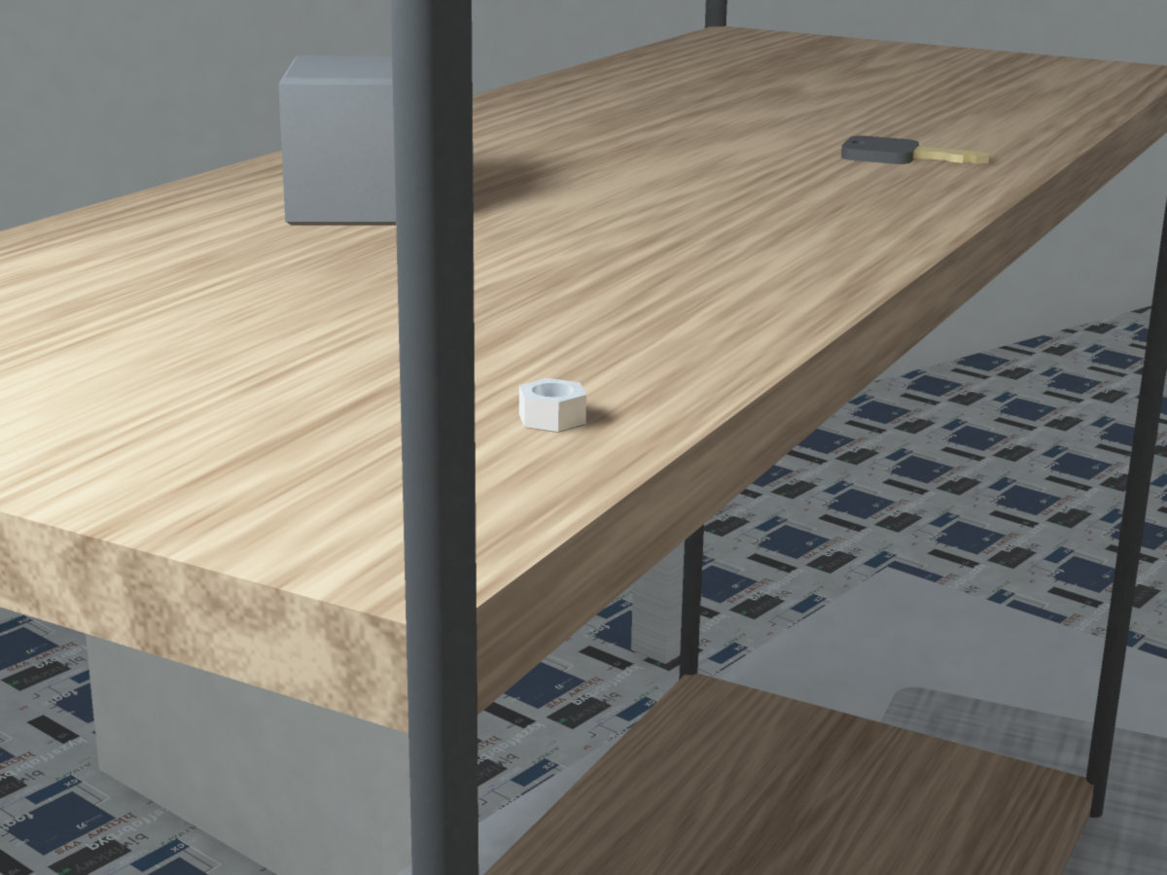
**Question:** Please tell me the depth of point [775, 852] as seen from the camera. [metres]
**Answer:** 0.653m.

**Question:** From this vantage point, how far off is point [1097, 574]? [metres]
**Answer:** 3.038m.

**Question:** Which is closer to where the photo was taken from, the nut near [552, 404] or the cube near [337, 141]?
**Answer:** The nut.

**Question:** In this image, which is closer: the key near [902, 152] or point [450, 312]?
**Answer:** Point [450, 312].

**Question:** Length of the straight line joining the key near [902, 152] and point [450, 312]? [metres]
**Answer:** 0.285m.

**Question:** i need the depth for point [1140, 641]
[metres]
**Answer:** 2.807m.

